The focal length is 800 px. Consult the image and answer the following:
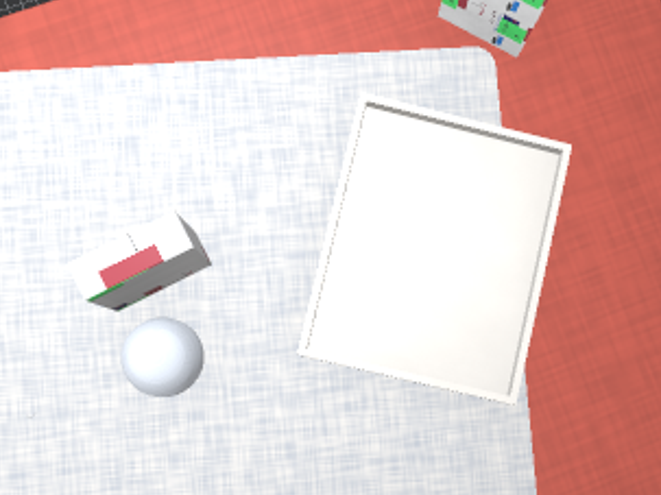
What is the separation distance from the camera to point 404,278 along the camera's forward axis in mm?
608

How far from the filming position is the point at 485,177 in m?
0.621

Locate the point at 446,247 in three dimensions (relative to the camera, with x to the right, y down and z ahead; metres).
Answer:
(0.090, 0.000, 0.612)

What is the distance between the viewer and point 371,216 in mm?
617

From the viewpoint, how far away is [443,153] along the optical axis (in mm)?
624

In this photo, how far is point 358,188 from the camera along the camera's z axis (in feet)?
2.036

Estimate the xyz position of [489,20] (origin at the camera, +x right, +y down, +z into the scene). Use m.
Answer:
(0.121, -0.170, 0.612)

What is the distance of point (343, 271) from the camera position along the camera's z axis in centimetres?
61.0

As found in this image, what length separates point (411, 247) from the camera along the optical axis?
0.612 metres

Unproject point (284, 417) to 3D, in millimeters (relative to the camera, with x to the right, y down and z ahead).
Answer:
(-34, 128, 594)

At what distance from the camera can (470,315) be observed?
1.977 ft

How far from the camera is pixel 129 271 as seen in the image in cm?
53.6
